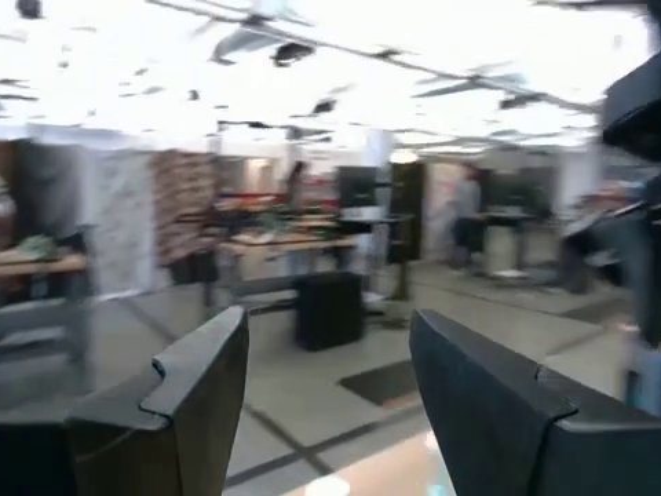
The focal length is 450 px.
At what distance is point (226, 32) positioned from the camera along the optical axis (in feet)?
12.124

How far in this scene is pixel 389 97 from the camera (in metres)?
4.906

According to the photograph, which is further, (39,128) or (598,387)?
(39,128)

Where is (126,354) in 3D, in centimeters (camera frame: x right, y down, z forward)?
(-147.7, 77.1, 309.9)

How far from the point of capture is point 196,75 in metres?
4.185

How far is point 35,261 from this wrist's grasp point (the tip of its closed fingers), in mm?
2647

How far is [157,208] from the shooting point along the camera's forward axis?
13.721 feet

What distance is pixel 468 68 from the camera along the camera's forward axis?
4542 mm

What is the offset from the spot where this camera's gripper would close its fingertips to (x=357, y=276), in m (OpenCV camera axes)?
(0.199, 0.200, 3.384)

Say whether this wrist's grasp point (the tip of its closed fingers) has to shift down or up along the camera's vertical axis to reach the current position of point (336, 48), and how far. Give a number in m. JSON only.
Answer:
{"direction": "up", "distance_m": 1.822}

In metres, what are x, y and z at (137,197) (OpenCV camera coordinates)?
(-1.837, -0.476, 4.099)

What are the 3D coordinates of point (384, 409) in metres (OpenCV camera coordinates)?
(0.302, 0.913, 2.532)

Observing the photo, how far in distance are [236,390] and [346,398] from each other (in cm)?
269.7

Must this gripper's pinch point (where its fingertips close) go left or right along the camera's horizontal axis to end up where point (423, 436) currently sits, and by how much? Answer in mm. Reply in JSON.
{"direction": "right", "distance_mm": 102}

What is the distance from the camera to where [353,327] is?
11.664 ft

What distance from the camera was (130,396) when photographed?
61 millimetres

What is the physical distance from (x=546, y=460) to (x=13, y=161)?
172.38 inches

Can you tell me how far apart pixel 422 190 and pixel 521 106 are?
1854 millimetres

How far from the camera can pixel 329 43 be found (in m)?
3.977

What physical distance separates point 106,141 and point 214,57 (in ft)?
4.078

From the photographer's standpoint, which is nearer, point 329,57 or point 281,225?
point 281,225

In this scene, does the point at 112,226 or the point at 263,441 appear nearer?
the point at 263,441

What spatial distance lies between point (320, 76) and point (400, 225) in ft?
5.531

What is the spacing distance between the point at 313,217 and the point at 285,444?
204.1 cm

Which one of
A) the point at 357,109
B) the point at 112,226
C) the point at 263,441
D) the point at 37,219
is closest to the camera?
the point at 263,441

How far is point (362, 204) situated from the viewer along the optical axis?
4020 millimetres

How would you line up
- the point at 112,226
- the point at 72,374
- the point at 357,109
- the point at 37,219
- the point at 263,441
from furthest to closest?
the point at 357,109 → the point at 112,226 → the point at 37,219 → the point at 72,374 → the point at 263,441
